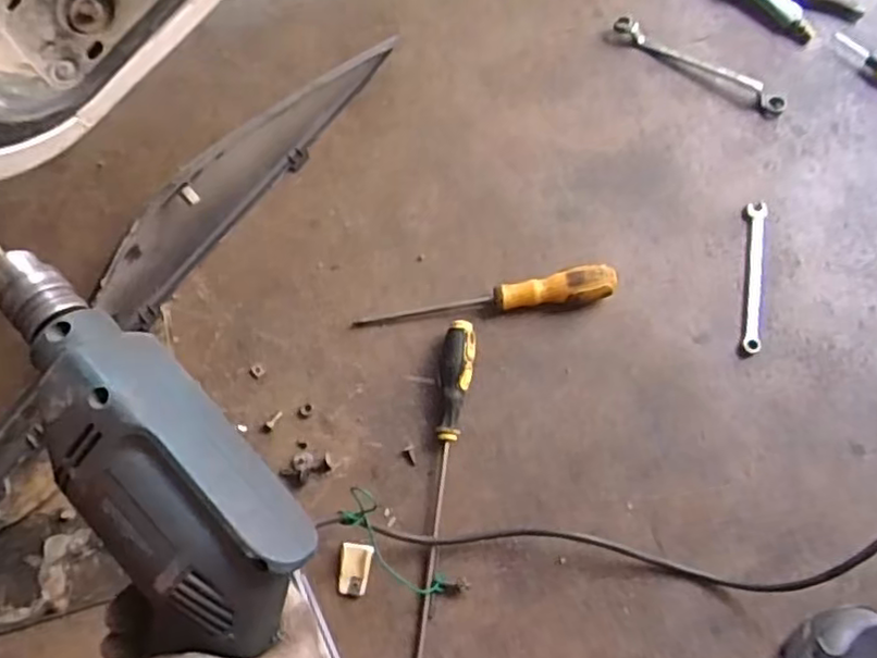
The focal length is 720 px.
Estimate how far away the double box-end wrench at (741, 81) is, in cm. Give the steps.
Edges: (615, 20), (785, 109)
True size across the view ≈ 20.3 cm
Size in pixels = √((785 - 615)² + (109 - 20)²) = 192 px
Depth = focal length × true size / size in pixels = 720 × 20.3 / 192 = 76.1 cm
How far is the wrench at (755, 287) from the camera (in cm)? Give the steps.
Edges: (757, 202), (752, 355)
True size across the view ≈ 15.0 cm
Size in pixels = √((757 - 752)² + (355 - 202)²) = 153 px
Depth = focal length × true size / size in pixels = 720 × 15.0 / 153 = 70.6 cm
